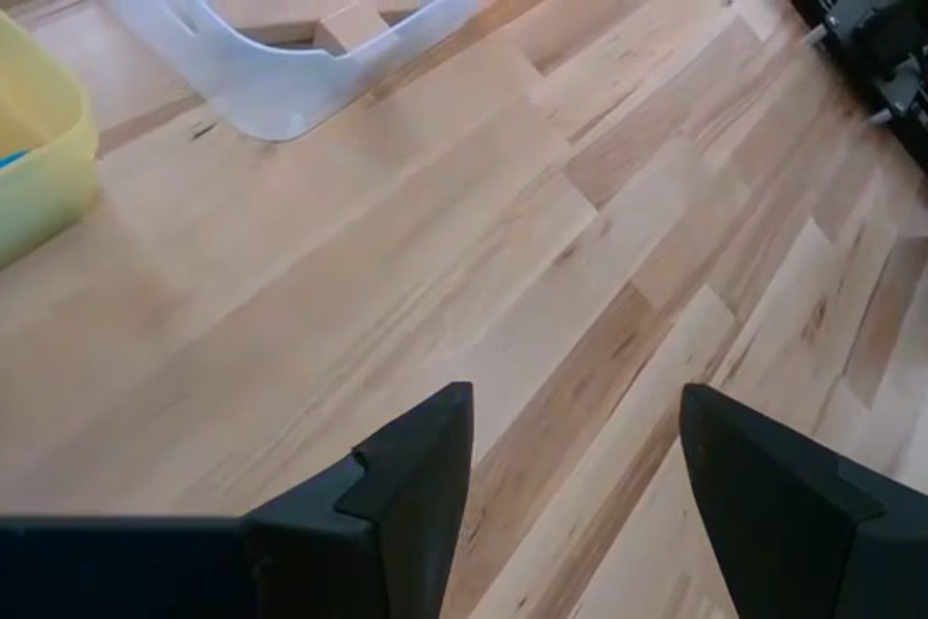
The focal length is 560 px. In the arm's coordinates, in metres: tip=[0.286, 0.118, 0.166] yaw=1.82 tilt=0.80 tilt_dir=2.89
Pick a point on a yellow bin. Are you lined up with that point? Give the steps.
Yellow bin: at (38, 122)
Spot straight below the gripper: (391, 468)
Offset right in the picture ≈ -0.159 m
Offset up in the picture ≈ 0.132 m
Picture right, in the arm's axes = (cos(yaw), sin(yaw)) = (cos(1.82), sin(1.82)) = (-0.247, 0.969)
Picture up, in the arm's axes = (-sin(yaw), cos(yaw)) = (-0.969, -0.247)
Move = offset right * picture right + offset up * picture up = -0.159 * (-0.247, 0.969) + 0.132 * (-0.969, -0.247) = (-0.089, -0.187) m
Goal = tip + move = (0.286, 0.118) + (-0.089, -0.187) = (0.197, -0.069) m
Length of the move = sqrt((-0.089)^2 + (-0.187)^2) = 0.207 m
Lined up (within 0.02 m)? 0.207 >= 0.02, so no
